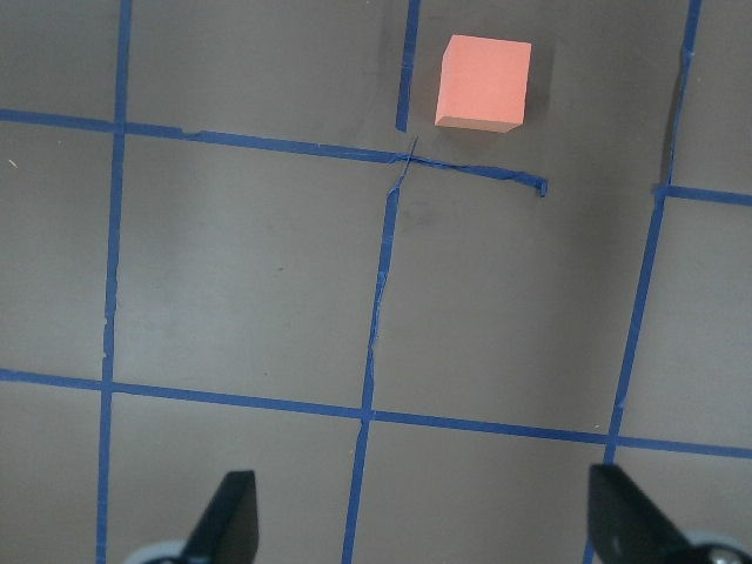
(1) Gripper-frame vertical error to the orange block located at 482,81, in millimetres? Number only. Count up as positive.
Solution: 184
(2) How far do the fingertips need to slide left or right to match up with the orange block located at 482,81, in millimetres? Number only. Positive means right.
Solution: 64
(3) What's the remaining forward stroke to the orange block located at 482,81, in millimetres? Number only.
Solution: 275
